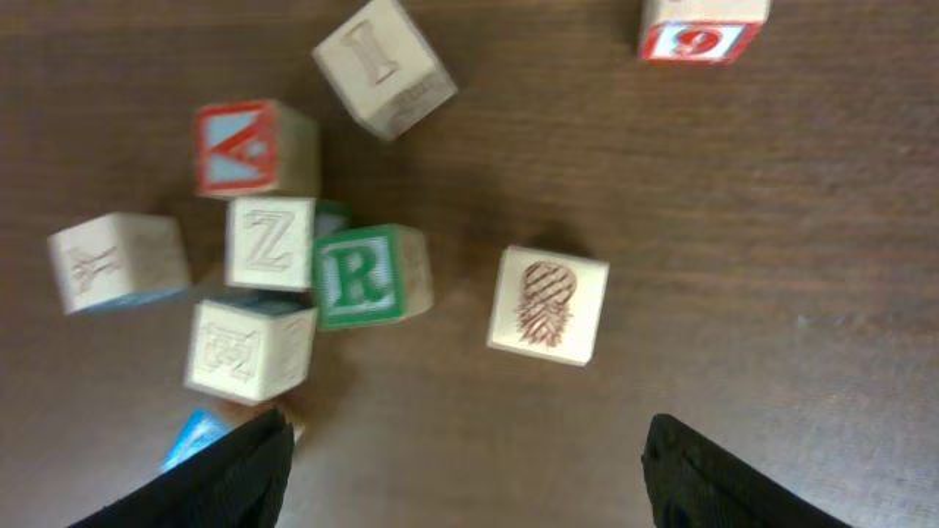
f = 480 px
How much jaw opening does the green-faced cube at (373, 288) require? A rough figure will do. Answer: ~41 mm
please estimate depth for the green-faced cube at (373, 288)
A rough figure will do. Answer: ~153 mm
